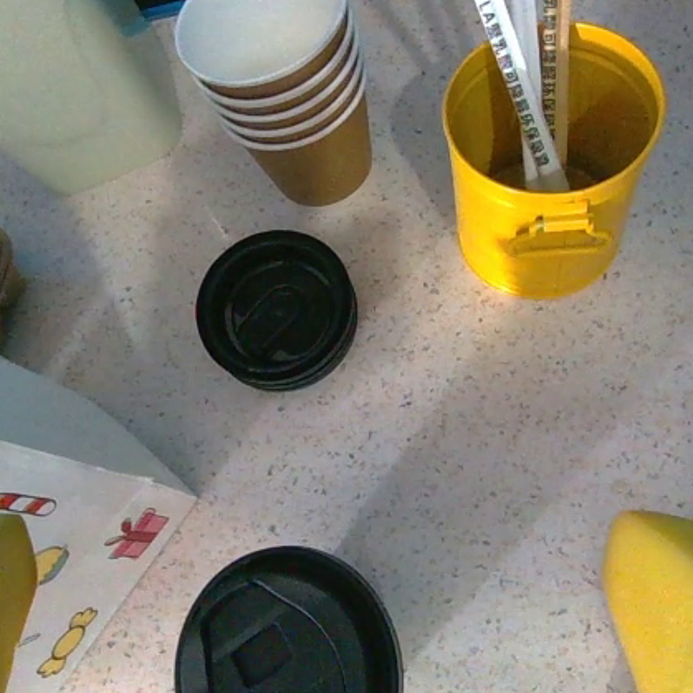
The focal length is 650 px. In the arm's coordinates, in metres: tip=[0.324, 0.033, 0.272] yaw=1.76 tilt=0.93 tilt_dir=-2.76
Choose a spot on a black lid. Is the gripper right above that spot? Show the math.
Black lid: pixel (288, 622)
Going straight down, the gripper lands at: (448, 594)
Error right in the image ≈ -0.052 m
Error up in the image ≈ -0.011 m
Image right, in the arm's axes = (cos(yaw), sin(yaw)) = (cos(1.76), sin(1.76)) = (-0.188, 0.982)
Image up, in the arm's axes = (-sin(yaw), cos(yaw)) = (-0.982, -0.188)
Move = error right × image right + error up × image up = -0.052 × (-0.188, 0.982) + (-0.011) × (-0.982, -0.188) = (0.021, -0.049) m
New position = tip + move = (0.324, 0.033) + (0.021, -0.049) = (0.345, -0.016) m
Length of the move = √(0.021² + (-0.049)²) = 0.053 m
Lined up (within 0.02 m)? 0.053 ≥ 0.02, so no
